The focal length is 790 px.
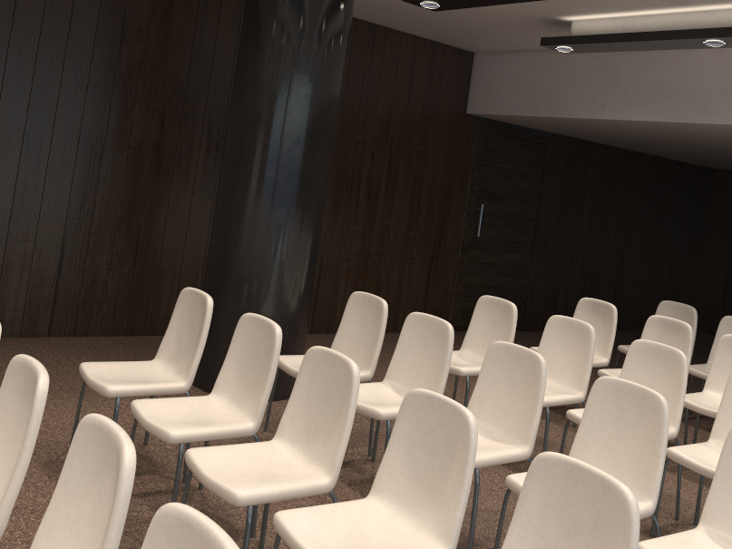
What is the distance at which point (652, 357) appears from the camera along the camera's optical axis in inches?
194

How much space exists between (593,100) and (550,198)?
2541 mm

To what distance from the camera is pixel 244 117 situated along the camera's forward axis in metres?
5.40

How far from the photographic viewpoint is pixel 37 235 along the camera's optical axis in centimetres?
612

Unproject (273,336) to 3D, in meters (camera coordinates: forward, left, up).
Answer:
(3.70, 0.42, -0.27)

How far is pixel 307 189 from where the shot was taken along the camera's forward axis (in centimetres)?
550

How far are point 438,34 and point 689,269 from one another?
6463 mm

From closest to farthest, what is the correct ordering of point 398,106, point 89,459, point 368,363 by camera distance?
point 89,459
point 368,363
point 398,106

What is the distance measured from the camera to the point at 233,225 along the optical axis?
5.47m

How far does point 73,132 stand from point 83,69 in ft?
1.68

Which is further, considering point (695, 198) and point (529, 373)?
point (695, 198)

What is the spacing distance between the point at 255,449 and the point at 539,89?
5787 mm

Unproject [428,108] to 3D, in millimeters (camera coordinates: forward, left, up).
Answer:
(8452, -681, 1777)

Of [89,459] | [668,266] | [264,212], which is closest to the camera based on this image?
[89,459]

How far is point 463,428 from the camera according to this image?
283cm

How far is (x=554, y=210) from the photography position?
10.1 meters

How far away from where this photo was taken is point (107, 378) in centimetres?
401

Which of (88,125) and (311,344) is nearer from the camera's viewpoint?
(88,125)

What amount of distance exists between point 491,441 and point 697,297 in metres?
9.60

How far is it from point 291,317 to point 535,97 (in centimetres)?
394

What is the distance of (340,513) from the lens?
9.62ft

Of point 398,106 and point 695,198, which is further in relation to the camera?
point 695,198

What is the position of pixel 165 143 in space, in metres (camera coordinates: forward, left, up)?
(6.63, 1.71, 1.10)
